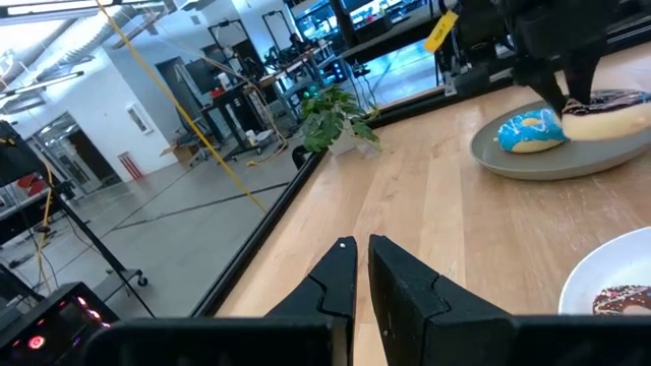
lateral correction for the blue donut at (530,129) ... Right.
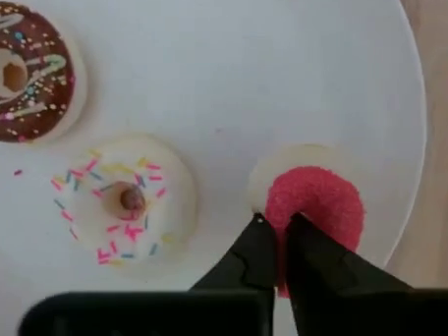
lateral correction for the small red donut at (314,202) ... Right.
